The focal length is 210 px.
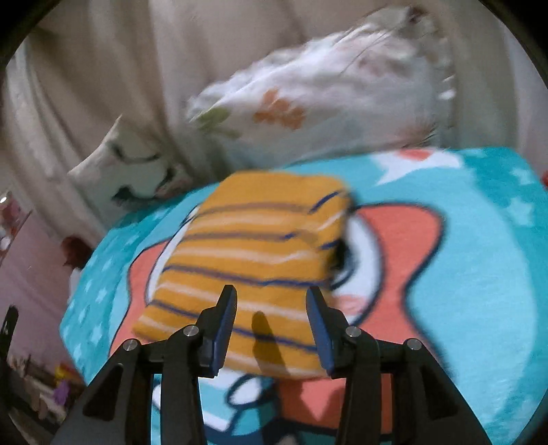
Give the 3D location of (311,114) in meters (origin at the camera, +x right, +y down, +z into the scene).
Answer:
(0.064, -0.188, 0.285)

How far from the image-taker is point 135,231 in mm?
498

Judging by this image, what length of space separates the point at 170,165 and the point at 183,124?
0.112 meters

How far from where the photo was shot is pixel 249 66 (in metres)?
0.282

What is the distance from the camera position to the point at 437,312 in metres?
0.130

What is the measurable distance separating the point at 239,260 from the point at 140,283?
265 millimetres

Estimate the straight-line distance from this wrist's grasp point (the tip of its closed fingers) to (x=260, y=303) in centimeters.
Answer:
4.7

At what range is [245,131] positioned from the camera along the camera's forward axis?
34.3 centimetres

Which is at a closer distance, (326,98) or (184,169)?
(326,98)

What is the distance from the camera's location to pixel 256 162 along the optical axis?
40.7cm

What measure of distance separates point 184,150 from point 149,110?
142 millimetres

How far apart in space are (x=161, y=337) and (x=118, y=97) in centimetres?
53.7

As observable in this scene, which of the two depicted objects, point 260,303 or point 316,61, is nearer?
point 260,303

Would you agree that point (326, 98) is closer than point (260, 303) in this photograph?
No

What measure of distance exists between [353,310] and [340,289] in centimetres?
2.6

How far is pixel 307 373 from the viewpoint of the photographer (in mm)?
130

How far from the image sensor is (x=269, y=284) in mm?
173

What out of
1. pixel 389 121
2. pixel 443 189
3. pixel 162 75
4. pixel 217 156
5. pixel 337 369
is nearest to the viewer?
pixel 337 369

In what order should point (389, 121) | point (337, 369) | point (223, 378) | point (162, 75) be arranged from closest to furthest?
point (337, 369) < point (223, 378) < point (389, 121) < point (162, 75)

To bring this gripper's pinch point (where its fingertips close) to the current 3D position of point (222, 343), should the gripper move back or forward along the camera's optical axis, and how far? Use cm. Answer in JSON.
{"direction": "back", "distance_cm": 5.1}

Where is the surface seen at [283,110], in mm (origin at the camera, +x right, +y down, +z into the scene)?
(21, -198, 290)

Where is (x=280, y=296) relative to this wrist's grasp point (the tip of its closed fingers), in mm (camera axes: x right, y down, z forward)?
(7, 13, 36)

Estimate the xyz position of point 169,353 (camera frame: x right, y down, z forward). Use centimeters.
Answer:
(-3.6, 4.2, 6.0)

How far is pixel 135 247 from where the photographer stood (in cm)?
43.9

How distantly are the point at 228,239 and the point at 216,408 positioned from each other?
0.175m

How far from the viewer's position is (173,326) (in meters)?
0.175

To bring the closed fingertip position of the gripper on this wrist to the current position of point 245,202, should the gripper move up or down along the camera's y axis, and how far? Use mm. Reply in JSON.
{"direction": "up", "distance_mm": 75}
